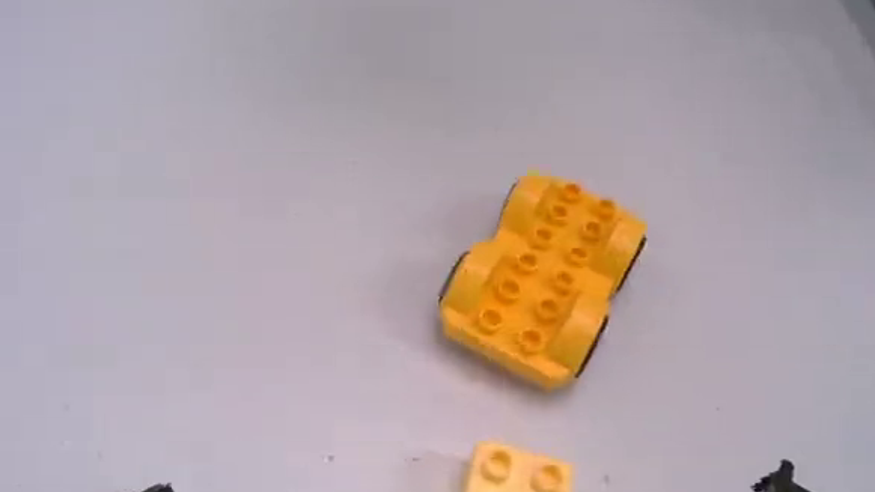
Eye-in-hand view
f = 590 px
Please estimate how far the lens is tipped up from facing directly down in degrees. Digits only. 40
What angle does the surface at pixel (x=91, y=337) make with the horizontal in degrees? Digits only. 0
